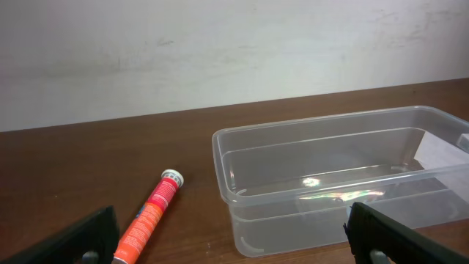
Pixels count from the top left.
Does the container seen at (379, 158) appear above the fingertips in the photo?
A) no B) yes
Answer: B
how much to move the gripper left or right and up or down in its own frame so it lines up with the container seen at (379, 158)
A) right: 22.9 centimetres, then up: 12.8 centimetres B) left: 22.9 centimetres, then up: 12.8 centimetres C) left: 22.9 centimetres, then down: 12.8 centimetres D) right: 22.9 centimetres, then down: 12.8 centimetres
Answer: D
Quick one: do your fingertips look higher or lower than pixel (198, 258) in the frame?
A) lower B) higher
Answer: B
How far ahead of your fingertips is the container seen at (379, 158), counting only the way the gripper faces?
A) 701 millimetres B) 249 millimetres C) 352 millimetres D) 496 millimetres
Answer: B
